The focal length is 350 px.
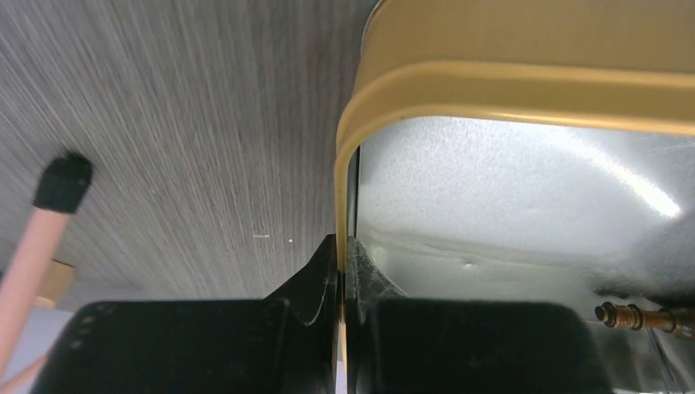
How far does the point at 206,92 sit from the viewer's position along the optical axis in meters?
0.13

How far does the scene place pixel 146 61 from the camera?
0.414 ft

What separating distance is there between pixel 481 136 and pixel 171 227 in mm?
184

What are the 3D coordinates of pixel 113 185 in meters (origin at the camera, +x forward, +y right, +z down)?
(0.191, -0.127, -0.007)

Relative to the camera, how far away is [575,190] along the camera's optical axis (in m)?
0.14

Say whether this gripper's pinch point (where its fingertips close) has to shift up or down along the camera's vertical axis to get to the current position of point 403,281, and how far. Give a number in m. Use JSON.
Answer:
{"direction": "down", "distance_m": 0.030}

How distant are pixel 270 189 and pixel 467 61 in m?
0.12

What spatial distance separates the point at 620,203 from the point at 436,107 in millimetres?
126

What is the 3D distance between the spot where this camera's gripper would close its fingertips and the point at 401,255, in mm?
56

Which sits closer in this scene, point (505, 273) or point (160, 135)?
point (160, 135)

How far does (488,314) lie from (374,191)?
0.12 m

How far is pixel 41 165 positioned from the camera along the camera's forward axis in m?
0.18

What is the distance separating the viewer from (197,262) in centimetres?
25.1

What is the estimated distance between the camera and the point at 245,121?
0.14 meters

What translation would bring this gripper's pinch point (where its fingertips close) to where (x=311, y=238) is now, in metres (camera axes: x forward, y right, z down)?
(0.055, -0.017, 0.005)

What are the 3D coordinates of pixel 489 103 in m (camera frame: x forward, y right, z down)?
(0.067, 0.027, -0.018)

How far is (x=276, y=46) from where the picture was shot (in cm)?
11.5

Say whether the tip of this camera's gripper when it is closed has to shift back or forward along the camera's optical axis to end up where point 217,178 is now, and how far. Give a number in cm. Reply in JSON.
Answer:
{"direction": "forward", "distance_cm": 2.4}

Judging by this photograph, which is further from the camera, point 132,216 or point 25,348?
point 25,348

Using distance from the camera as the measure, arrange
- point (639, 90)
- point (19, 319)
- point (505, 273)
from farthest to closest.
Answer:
1. point (505, 273)
2. point (19, 319)
3. point (639, 90)

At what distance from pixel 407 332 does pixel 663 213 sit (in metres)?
0.17

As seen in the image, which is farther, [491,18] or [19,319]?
[19,319]

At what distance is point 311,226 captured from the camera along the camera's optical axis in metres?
0.19

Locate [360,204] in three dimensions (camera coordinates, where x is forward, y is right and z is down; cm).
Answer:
(16.3, 0.6, 0.3)

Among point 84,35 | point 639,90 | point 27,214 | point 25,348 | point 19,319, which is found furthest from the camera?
point 25,348

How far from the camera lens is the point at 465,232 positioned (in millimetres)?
174
